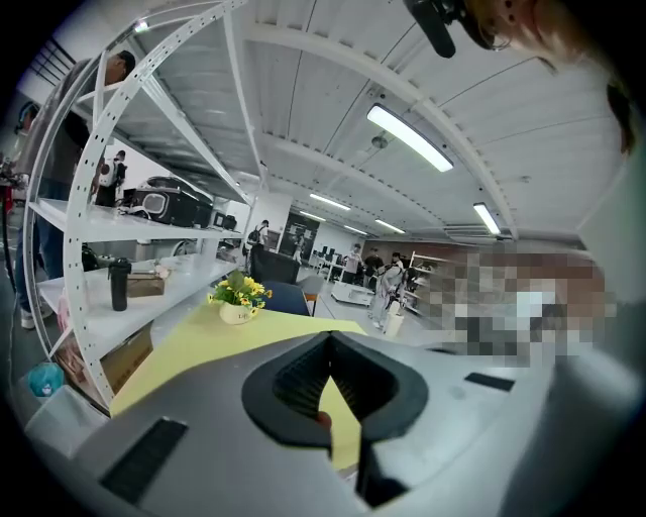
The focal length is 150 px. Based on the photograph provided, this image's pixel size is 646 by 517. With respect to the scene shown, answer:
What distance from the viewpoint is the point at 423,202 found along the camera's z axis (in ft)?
10.275

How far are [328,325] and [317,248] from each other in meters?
4.222

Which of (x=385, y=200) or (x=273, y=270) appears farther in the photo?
(x=385, y=200)

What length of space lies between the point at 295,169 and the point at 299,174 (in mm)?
245

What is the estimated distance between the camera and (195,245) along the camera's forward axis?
176.9 centimetres

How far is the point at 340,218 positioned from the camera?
194.85 inches

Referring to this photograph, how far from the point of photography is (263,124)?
206.7 cm

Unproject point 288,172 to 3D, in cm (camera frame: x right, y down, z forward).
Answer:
(-104.0, -234.0, 382.9)

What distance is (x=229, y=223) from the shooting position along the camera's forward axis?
4.873 m

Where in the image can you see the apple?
(323, 417)

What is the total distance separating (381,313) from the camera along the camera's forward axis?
287.5 centimetres

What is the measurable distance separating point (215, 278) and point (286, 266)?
0.711 m

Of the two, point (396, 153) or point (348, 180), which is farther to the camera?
point (348, 180)

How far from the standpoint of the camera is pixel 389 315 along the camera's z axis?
7.960 ft

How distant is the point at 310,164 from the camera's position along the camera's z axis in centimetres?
314.7

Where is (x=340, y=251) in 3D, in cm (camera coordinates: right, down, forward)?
(49.2, -15.9, 501.5)

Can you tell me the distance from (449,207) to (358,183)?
2196 millimetres
